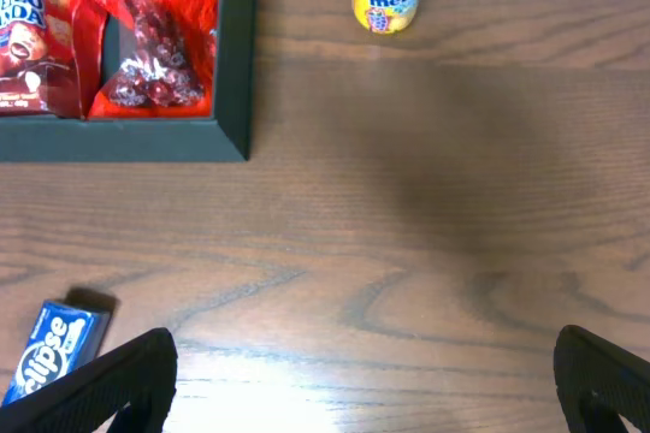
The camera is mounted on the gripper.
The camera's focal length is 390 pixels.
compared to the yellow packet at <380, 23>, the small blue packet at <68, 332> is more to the left in this shot.
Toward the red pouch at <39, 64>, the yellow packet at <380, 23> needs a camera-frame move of 24.2 cm to the left, 5.7 cm down and 5.9 cm back.
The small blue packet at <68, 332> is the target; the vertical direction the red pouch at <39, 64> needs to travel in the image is down.
